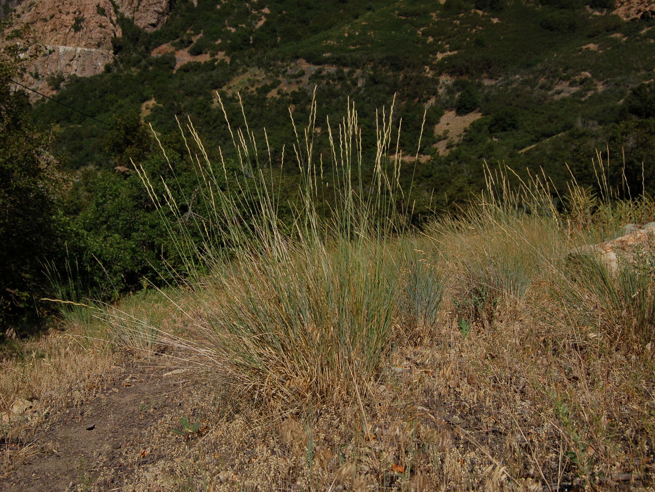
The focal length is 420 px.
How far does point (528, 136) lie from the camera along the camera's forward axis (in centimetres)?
2524

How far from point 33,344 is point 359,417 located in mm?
4565

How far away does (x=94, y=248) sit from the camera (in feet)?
26.1

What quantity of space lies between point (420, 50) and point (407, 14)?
31.4 ft

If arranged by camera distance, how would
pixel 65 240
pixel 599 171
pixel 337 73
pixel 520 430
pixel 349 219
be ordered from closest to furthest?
1. pixel 520 430
2. pixel 349 219
3. pixel 65 240
4. pixel 599 171
5. pixel 337 73

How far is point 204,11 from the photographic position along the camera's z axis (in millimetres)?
57289

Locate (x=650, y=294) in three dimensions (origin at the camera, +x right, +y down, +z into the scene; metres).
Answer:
(1.91, 0.29, 2.56)

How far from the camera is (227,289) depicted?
2.40 meters

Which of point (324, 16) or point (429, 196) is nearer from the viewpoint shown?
point (429, 196)

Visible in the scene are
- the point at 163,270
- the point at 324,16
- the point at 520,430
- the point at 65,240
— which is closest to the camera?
the point at 520,430

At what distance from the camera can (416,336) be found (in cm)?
330

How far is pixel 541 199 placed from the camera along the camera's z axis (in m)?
4.00

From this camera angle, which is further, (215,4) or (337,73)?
(215,4)

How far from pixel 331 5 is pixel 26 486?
59.3m

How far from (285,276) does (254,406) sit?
77 centimetres

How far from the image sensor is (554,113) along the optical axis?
2741cm

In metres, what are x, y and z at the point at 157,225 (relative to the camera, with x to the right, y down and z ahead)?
(-3.72, -0.45, 9.15)

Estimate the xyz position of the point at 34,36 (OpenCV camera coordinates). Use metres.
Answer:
(-5.26, -3.76, 7.46)

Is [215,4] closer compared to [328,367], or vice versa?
[328,367]

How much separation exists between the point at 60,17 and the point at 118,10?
327 inches

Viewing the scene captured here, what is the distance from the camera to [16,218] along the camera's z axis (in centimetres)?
596

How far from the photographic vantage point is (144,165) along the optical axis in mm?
10465

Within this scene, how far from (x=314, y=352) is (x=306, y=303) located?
0.25m
